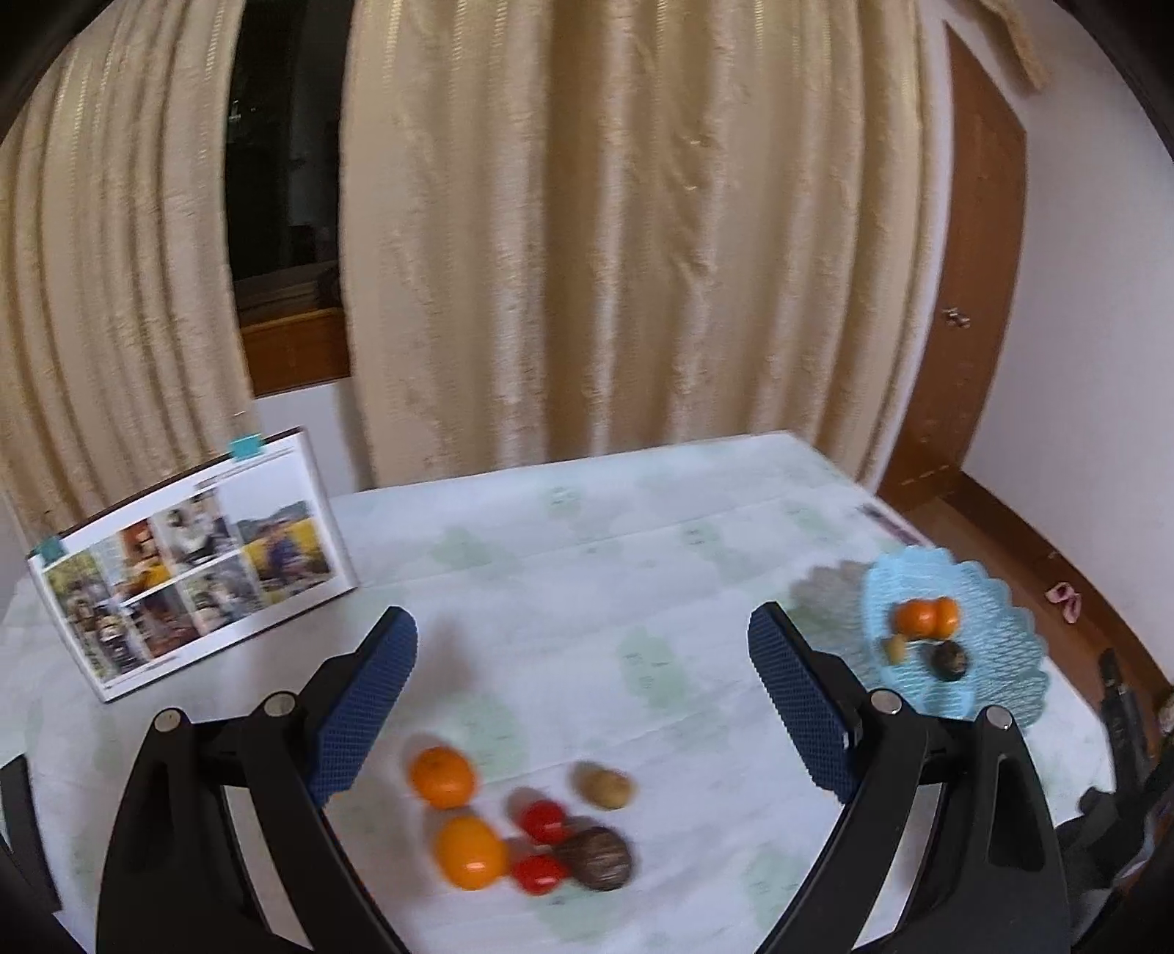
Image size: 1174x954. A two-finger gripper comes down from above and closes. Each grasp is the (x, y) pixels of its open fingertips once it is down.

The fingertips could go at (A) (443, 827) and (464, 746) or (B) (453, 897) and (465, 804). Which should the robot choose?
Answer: A

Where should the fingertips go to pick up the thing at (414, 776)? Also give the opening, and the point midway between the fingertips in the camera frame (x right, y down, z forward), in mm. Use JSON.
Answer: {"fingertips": [[405, 806], [487, 761]], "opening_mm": 60, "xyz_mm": [-81, 179, 216]}

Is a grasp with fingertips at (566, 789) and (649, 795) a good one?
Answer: Yes

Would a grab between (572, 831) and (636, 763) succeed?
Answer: No

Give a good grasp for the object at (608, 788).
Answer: [[569, 782], [648, 804]]

